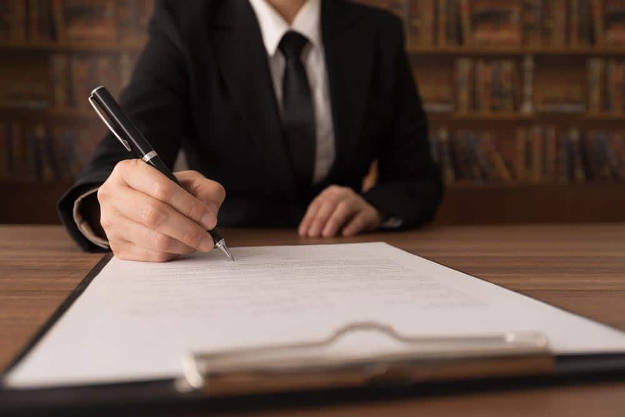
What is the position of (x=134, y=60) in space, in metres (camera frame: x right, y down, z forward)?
(-0.74, -0.62, 2.37)

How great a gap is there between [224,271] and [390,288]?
16 centimetres

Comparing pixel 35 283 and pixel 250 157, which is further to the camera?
pixel 250 157

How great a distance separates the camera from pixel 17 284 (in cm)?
49

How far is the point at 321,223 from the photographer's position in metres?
0.84

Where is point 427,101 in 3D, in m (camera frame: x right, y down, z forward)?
(0.51, -0.48, 2.53)

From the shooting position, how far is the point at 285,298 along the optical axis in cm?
39

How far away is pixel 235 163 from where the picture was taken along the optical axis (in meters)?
1.11

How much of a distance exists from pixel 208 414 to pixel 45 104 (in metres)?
2.44

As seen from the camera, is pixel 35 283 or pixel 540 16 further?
pixel 540 16

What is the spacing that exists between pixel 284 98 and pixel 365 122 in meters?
0.18

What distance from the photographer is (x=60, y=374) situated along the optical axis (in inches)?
10.0

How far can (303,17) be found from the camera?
117 centimetres

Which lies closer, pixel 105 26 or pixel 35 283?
pixel 35 283

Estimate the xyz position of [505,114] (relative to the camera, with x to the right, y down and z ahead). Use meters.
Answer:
(0.84, -0.41, 2.47)

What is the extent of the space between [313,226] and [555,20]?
210 cm

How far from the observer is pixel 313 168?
3.61 ft

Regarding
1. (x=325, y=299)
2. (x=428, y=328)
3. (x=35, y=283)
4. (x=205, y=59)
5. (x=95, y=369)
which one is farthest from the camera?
(x=205, y=59)

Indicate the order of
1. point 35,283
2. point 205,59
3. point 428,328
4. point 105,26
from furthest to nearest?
point 105,26 → point 205,59 → point 35,283 → point 428,328

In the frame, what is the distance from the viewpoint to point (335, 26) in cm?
121

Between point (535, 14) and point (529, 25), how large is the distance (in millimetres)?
54

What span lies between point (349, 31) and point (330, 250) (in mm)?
704

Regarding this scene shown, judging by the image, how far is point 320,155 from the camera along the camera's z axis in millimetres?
1152
